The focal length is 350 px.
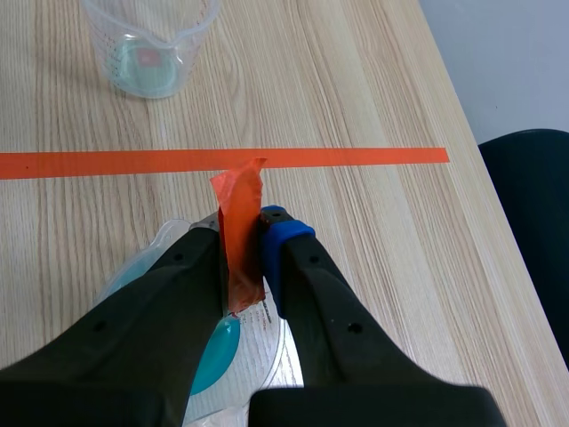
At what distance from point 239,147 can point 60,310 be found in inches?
7.27

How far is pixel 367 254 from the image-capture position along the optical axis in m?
0.33

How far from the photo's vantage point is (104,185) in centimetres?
25.9

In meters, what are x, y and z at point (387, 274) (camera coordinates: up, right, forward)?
(-0.060, 0.093, 0.333)

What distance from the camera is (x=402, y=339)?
317 mm

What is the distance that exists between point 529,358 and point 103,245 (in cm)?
43.2

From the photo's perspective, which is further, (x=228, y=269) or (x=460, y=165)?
(x=460, y=165)

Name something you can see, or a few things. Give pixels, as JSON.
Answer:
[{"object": "pale beaker", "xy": [149, 45]}]

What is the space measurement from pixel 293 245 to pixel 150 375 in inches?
1.95

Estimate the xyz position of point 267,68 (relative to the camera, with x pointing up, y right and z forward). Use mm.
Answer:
(148, -23, 359)

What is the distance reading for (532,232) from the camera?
442mm

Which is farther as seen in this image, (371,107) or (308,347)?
(371,107)

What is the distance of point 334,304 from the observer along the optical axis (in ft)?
0.24

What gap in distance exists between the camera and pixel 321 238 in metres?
0.32

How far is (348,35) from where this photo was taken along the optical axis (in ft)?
1.40

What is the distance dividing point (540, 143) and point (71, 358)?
21.23 inches

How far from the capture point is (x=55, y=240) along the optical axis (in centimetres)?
23.5

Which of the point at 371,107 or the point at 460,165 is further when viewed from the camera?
the point at 460,165
